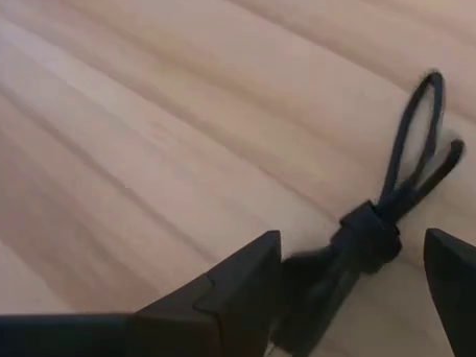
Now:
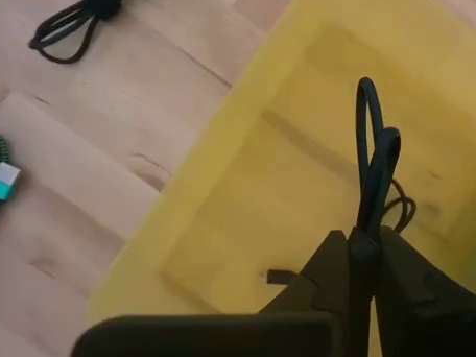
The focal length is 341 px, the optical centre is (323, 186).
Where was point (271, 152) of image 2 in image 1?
out of view
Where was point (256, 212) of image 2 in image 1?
out of view
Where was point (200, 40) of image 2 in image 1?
out of view
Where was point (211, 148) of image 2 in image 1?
out of view
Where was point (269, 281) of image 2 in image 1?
out of view
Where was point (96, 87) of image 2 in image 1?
out of view
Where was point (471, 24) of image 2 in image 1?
out of view
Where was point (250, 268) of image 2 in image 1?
out of view
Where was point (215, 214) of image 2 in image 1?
out of view
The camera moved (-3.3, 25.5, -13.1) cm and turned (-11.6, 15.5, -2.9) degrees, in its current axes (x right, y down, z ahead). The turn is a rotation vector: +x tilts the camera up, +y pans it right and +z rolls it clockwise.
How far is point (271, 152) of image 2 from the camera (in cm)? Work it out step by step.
Same point in image 1: out of view, so can't triangulate
Estimated depth ≈ 25.2 cm
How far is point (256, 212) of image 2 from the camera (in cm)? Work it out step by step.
Same point in image 1: out of view, so can't triangulate
Estimated depth ≈ 25.2 cm
